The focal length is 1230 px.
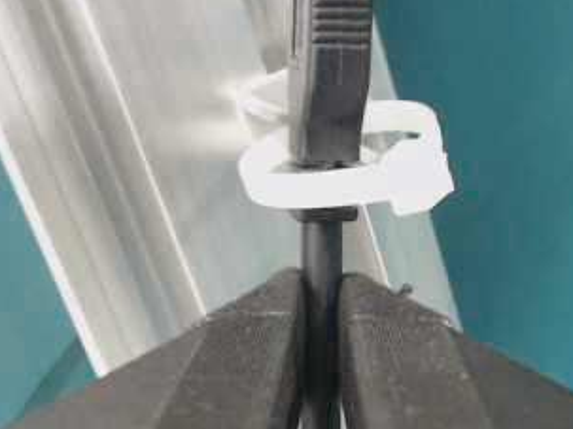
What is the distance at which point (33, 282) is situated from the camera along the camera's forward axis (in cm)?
21.4

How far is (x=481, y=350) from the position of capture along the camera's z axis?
0.120 metres

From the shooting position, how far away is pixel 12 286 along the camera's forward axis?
0.700 feet

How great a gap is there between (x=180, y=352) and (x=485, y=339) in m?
0.138

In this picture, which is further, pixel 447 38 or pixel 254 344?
pixel 447 38

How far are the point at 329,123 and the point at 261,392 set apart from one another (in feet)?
0.134

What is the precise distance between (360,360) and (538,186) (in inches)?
4.97

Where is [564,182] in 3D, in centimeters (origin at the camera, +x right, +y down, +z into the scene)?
(5.5, -0.6, 24.1)

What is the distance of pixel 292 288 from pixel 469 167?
96 millimetres

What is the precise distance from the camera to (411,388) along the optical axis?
11.0cm

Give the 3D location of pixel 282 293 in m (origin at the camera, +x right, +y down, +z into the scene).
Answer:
(0.000, 0.009, 0.142)

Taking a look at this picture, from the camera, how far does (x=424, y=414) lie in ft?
0.341

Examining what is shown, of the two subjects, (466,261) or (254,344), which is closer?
(254,344)

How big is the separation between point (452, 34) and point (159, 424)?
14.0 cm

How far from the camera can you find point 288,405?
121 millimetres

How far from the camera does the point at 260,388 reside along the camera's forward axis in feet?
0.370

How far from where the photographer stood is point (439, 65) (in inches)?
8.92

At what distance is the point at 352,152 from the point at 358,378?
36 millimetres

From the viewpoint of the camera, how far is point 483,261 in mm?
242

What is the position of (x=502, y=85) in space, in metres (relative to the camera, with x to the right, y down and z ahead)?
(0.041, -0.024, 0.231)
